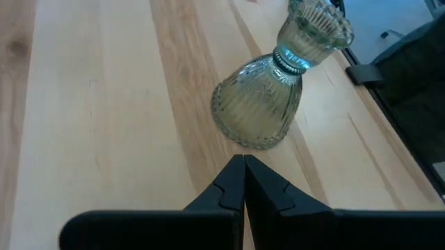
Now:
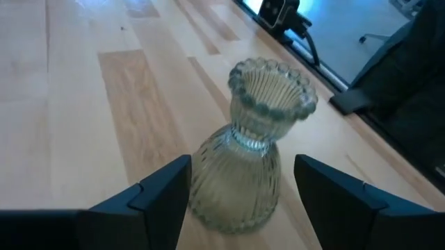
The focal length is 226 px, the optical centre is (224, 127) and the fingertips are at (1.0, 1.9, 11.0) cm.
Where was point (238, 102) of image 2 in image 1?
[293, 22]
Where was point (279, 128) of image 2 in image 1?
[320, 52]
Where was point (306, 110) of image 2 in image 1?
[344, 41]
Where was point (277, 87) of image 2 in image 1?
[323, 20]
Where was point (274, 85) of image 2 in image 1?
[322, 18]
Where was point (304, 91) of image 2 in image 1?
[344, 29]
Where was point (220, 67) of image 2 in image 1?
[254, 14]
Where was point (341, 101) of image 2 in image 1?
[356, 71]
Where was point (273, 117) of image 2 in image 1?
[319, 39]
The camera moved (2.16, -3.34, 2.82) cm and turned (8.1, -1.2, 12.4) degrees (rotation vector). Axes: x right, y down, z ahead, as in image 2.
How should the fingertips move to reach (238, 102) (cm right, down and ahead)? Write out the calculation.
Same point in image 1: (293, 22)
Lens distortion: small
With the camera's turn undone = (293, 22) rotated by (-8.1, 1.2, -12.4) degrees = (274, 46)
Parallax in y = 46 − 102 = -56 px
Pixels from centre = 46 − 127 = -81 px
Depth = (focal length × move down − pixels from centre × move ahead) / parallax = (226 × (-3.34) − (-81) × 2.82) / (-56) = (-754.84 − (-228.42)) / (-56) = -526.42 / (-56) = 9.4 cm
Right of the camera = (x − centre x) × depth / focal length = (238 − 224) × 9.4 / 226 = 0.6 cm
Down from the camera = (y − centre y) × depth / focal length = (102 − 127) × 9.4 / 226 = -1.0 cm
From the fingertips = (right, down, depth) − fingertips = (0.6, -1.0, 9.4) − (1.0, 1.9, 11.0) = (-0.4, -2.9, -1.6) cm
Between the fingers? no
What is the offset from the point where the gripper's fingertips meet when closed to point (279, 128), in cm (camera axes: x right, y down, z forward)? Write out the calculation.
Same point in image 1: (320, 52)
Lens distortion: small
With the camera's turn undone = (320, 52) rotated by (-8.1, 1.2, -12.4) degrees = (307, 67)
Parallax in y = 67 − 128 = -61 px
Pixels from centre = 67 − 127 = -60 px
Depth = (focal length × move down − pixels from centre × move ahead) / parallax = (226 × (-3.34) − (-60) × 2.82) / (-61) = (-754.84 − (-169.2)) / (-61) = -585.64 / (-61) = 9.6 cm
Right of the camera = (x − centre x) × depth / focal length = (279 − 224) × 9.6 / 226 = 2.3 cm
Down from the camera = (y − centre y) × depth / focal length = (128 − 127) × 9.6 / 226 = 0.0 cm
From the fingertips = (right, down, depth) − fingertips = (2.3, 0.0, 9.6) − (1.0, 1.9, 11.0) = (1.3, -1.9, -1.4) cm
Between the fingers? no
